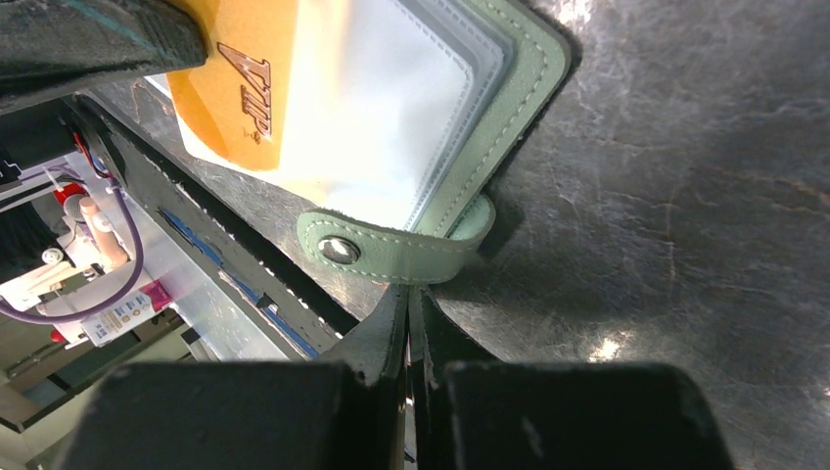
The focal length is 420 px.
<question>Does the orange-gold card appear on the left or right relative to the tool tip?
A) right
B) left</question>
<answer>B</answer>
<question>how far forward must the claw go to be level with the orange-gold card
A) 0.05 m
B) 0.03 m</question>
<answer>B</answer>
